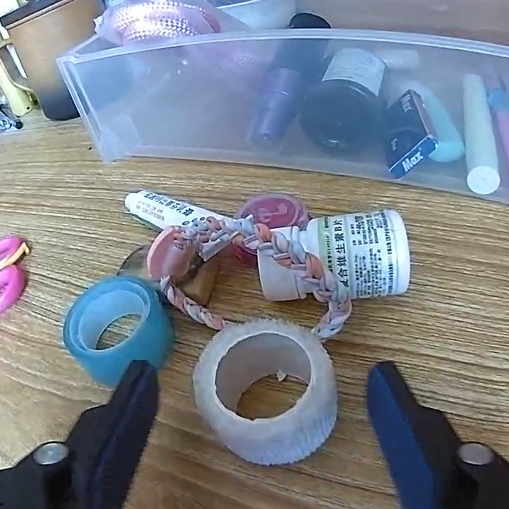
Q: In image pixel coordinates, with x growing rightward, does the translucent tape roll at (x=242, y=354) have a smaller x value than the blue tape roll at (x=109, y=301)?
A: no
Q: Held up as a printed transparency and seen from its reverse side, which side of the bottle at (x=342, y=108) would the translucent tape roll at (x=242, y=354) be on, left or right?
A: right
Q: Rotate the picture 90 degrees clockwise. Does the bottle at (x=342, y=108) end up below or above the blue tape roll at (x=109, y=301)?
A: below
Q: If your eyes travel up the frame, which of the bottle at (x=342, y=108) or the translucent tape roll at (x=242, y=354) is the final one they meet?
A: the bottle
